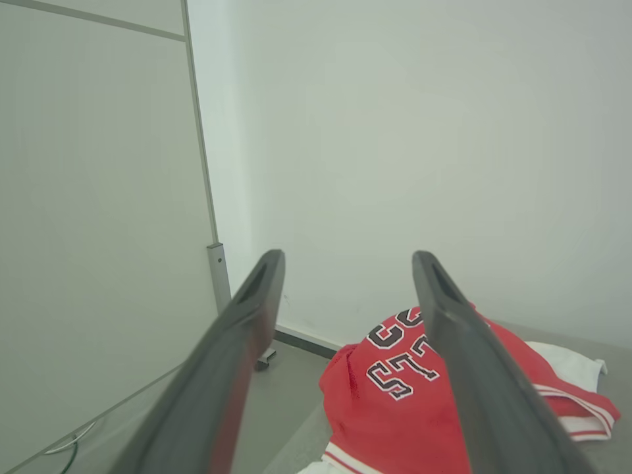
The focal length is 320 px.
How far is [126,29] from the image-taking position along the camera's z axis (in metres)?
0.68

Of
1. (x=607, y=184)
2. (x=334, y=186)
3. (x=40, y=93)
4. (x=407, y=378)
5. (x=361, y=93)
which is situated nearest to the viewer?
(x=407, y=378)

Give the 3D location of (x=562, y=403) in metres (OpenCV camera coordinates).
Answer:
(0.224, 0.152, 0.262)

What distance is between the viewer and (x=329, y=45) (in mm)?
746

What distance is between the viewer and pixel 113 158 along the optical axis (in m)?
0.69

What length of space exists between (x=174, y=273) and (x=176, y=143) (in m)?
0.32

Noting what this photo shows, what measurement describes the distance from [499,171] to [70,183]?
32.62 inches

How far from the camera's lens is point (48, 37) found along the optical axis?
0.58m

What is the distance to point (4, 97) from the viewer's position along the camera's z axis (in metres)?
0.54

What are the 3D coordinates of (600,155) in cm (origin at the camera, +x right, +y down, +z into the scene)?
(48.3, -14.0, 50.3)

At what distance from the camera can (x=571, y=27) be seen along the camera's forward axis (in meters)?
0.49

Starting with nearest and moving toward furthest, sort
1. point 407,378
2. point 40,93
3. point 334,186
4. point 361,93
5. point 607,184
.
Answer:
point 407,378, point 607,184, point 40,93, point 361,93, point 334,186

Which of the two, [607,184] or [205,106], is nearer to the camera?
[607,184]

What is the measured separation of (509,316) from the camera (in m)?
0.63

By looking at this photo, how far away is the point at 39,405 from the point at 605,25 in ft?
3.99

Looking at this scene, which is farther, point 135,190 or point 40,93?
point 135,190

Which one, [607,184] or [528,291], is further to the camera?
[528,291]

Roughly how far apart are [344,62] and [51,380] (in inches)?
35.74

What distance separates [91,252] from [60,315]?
5.33 inches

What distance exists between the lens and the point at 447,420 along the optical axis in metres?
0.27

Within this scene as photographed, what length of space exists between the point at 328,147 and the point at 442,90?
0.29 meters

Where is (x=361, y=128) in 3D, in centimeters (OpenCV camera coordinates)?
(10.7, -25.2, 74.2)

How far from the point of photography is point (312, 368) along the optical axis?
0.90m
